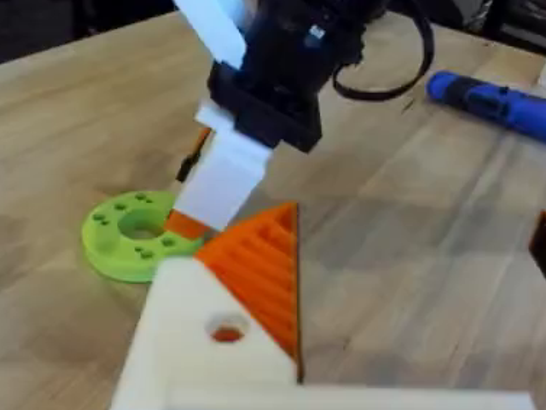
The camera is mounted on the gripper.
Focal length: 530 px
I'd like to know how much farther the blue screwdriver at (x=514, y=102) is than pixel (x=190, y=358) from where the camera is. (Unit: metres) Leave out the unit.

0.502

Compare pixel (x=129, y=77) with pixel (x=183, y=365): which one is closer to the camera?

pixel (x=183, y=365)

camera to pixel (x=278, y=325) distance pls
(Unit: metres) Leave out the unit.

0.118

